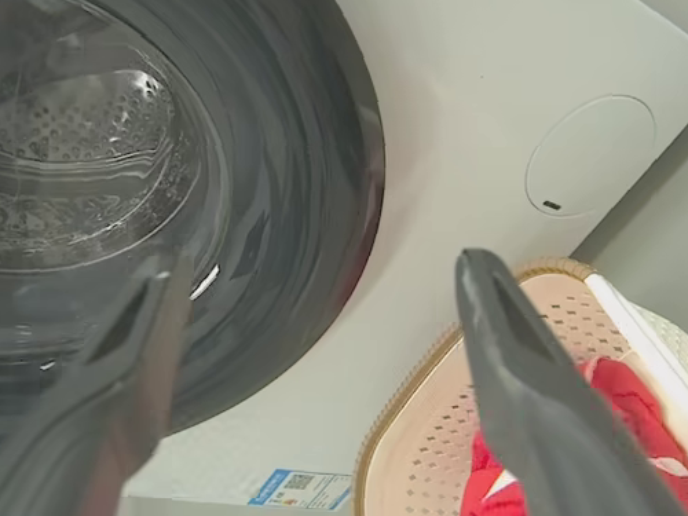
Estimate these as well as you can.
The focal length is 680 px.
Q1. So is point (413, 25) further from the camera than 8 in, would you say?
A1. Yes

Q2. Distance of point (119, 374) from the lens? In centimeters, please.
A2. Approx. 8.4 cm

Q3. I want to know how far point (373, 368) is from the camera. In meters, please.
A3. Approx. 0.606 m

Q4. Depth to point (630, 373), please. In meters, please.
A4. Approx. 0.509 m

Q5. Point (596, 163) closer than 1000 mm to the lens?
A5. Yes

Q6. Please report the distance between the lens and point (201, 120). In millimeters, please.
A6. Approx. 446 mm

